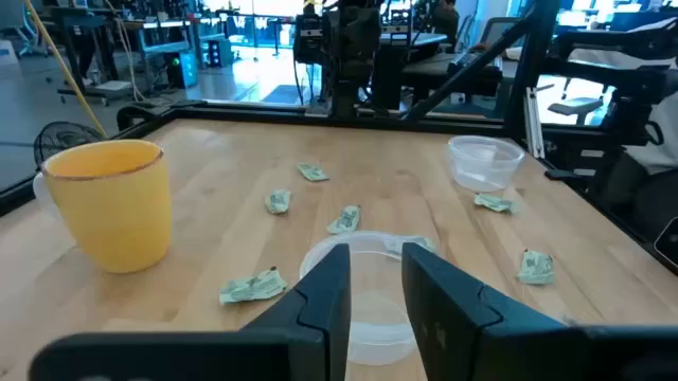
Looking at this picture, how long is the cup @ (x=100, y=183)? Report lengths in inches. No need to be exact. approx. 5 in
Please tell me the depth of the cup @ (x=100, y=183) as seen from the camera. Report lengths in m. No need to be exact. approx. 0.25 m
